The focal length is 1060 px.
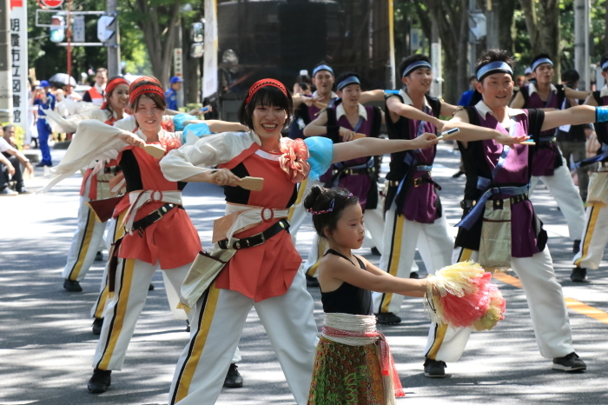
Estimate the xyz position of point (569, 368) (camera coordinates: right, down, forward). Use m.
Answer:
(1.64, 1.02, 6.57)

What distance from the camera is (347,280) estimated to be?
477 centimetres

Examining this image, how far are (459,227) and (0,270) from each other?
5942mm

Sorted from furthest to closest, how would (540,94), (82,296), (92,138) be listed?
1. (540,94)
2. (82,296)
3. (92,138)

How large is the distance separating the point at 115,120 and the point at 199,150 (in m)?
3.61

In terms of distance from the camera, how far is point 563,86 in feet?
38.2

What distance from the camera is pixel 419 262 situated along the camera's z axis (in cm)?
1109

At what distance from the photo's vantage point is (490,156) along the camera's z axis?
21.2ft

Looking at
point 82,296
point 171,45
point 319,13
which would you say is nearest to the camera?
point 82,296

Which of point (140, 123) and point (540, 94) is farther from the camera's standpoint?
point (540, 94)

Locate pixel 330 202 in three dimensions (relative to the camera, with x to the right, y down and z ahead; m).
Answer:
(0.12, 0.00, 4.80)

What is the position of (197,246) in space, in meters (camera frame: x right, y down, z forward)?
(-0.66, 0.27, 6.62)

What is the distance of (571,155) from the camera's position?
47.6 ft

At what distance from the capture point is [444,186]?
1917 centimetres

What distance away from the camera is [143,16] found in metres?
38.7

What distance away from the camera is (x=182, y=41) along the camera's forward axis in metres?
49.9

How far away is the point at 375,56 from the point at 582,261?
11102 millimetres

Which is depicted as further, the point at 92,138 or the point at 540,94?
the point at 540,94

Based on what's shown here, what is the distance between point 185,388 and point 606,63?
19.4ft

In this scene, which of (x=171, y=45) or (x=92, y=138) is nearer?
(x=92, y=138)

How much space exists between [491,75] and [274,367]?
2307mm

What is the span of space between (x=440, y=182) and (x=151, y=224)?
45.1ft

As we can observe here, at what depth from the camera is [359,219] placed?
480 cm
